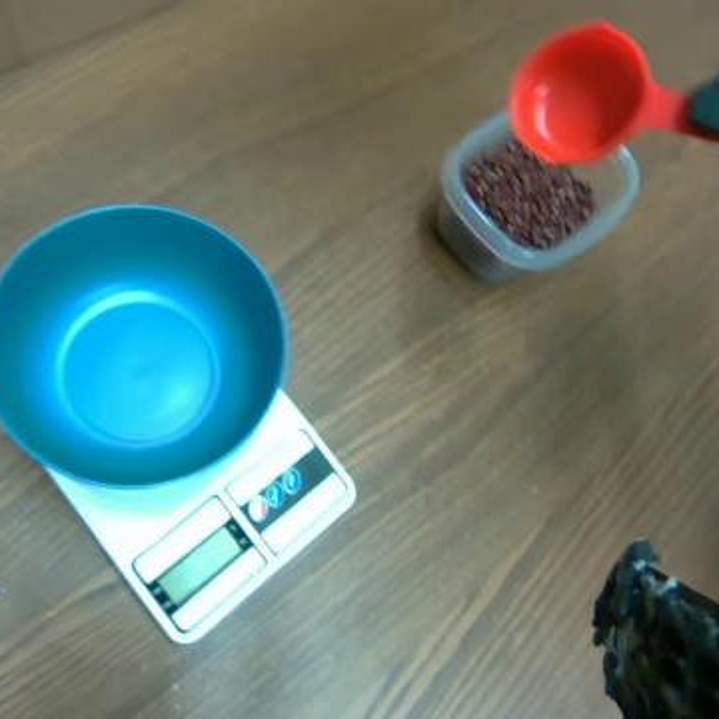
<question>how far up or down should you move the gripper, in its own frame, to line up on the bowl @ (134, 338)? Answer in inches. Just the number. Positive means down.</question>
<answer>3.9</answer>
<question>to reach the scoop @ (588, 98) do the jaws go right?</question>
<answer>yes</answer>
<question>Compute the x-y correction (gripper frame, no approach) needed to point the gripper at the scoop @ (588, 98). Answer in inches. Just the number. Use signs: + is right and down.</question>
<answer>5.6, -1.9</answer>
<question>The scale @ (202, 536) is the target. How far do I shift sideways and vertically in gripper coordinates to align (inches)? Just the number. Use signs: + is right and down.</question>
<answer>-2.4, 8.1</answer>
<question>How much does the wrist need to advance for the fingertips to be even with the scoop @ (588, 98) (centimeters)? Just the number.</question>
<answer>27.7</answer>
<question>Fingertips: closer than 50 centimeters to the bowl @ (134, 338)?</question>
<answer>yes</answer>
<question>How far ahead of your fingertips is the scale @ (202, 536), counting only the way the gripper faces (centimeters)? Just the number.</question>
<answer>24.7</answer>
